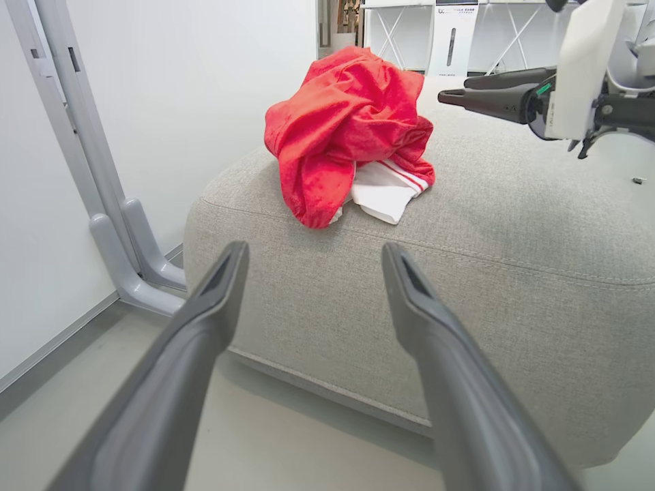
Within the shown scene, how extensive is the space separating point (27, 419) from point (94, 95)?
0.508m

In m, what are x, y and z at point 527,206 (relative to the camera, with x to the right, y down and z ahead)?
(0.185, -0.036, 0.320)

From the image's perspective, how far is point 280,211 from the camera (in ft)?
1.176

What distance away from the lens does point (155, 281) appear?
645 millimetres

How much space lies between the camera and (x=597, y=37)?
0.607ft

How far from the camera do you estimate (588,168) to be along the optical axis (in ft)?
1.259

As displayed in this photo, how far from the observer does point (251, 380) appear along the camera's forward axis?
54.1 centimetres

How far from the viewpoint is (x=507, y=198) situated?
0.330 meters

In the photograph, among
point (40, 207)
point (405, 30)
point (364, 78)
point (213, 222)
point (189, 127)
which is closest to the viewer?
point (364, 78)

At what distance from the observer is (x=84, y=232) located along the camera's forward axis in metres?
0.521

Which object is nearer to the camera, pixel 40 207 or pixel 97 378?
pixel 40 207

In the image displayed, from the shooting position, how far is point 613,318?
27.1cm

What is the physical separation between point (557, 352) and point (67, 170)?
25.46 inches

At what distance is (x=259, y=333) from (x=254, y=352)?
46 millimetres

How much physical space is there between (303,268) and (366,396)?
0.174 m

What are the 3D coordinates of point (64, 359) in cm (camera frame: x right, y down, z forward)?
(-46.3, 20.2, 55.7)

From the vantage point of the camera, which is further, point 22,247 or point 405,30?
point 405,30

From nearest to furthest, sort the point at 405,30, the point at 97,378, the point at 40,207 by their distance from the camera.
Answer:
the point at 40,207, the point at 97,378, the point at 405,30

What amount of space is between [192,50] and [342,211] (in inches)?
22.28

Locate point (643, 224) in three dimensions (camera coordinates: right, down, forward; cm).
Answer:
(29.0, -2.0, 31.5)

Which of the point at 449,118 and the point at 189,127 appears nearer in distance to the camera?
the point at 449,118

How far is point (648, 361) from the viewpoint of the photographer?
0.900ft

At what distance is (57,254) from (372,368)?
19.49 inches
